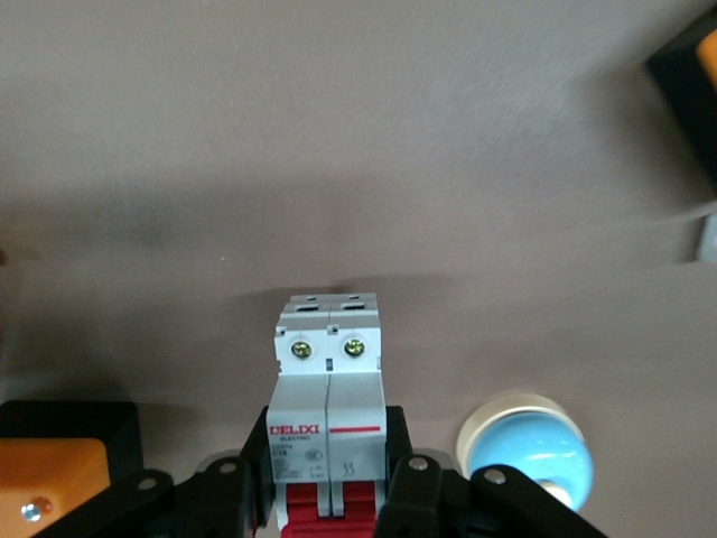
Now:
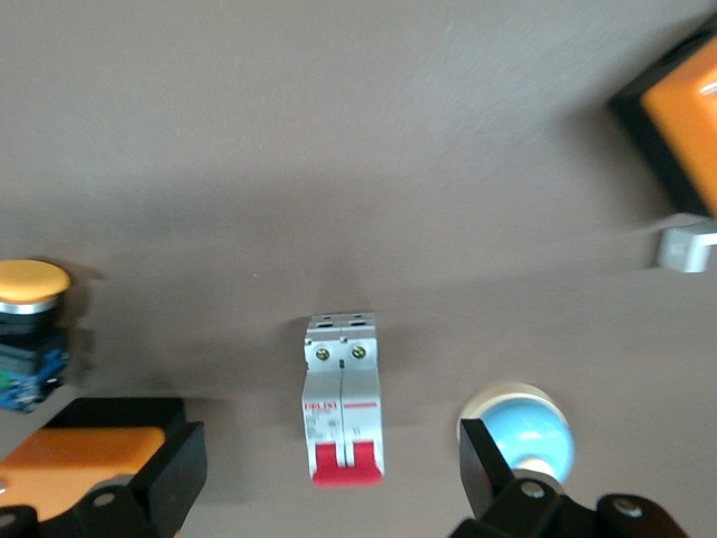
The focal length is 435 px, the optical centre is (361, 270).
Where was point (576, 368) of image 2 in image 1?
[595, 377]
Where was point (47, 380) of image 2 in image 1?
out of view
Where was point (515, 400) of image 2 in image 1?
[525, 414]
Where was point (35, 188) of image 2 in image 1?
out of view
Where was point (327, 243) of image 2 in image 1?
[309, 222]
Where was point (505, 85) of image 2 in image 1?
[525, 37]
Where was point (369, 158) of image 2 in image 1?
[360, 121]
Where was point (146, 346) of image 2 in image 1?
[91, 341]
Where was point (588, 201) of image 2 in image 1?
[617, 180]
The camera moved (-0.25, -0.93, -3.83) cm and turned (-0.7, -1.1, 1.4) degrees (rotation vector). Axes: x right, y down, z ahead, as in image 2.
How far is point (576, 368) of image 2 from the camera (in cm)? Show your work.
Same point in image 1: (595, 377)
Lens distortion: small
Without the rotation = (595, 377) rotated by (0.7, 1.1, -1.4) degrees = (608, 367)
Disparity in x = 608 - 576 = 32 px
Pixels from centre = 608 - 361 = 247 px
Depth = (focal length × move right - pixels from centre × move ahead) / disparity = (435 × (-0.25) - 247 × (-3.83)) / 32 = (-108.75 - (-946.01)) / 32 = 837.26 / 32 = 26.2 cm
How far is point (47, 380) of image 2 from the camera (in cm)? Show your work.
Same point in image 1: out of view, so can't triangulate
Depth ≈ 24.3 cm
